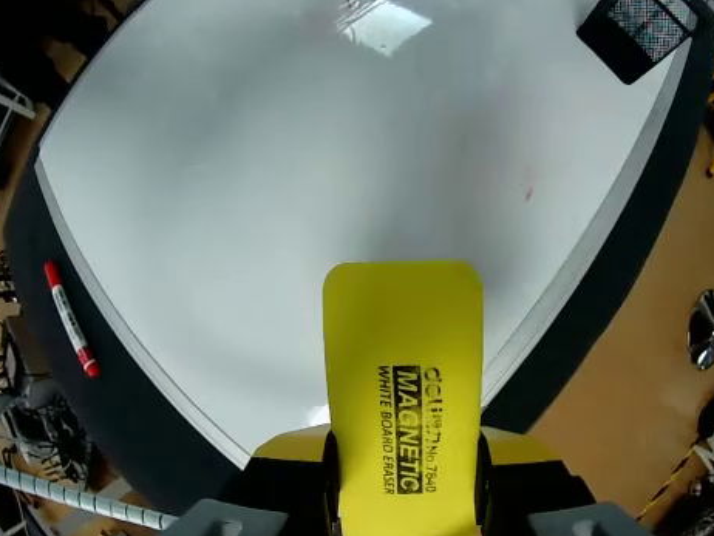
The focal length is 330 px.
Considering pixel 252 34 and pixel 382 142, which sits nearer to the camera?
pixel 382 142

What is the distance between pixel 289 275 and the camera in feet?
0.67

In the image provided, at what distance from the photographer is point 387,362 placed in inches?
3.41

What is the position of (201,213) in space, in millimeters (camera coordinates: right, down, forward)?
(-113, -40, 216)

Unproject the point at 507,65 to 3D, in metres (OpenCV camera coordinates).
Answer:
(0.108, -0.160, 0.196)

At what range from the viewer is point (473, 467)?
78 mm

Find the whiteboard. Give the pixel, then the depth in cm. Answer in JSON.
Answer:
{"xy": [368, 144], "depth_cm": 20.4}

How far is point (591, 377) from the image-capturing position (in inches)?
7.34

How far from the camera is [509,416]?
0.19 metres

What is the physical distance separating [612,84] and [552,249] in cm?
17.7

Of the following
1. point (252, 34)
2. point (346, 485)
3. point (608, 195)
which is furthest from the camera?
point (252, 34)

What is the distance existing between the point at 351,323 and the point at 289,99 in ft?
0.63

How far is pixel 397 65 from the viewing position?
205mm

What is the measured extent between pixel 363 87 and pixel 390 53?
0.04 metres

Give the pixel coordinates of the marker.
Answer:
(70, 317)

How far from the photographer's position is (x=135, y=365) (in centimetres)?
21.9

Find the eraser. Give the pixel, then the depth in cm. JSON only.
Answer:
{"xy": [402, 407], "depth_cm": 8.4}

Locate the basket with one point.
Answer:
[639, 13]

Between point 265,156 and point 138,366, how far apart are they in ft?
0.64

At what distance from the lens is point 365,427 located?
0.09 m

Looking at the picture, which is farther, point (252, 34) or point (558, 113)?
point (252, 34)
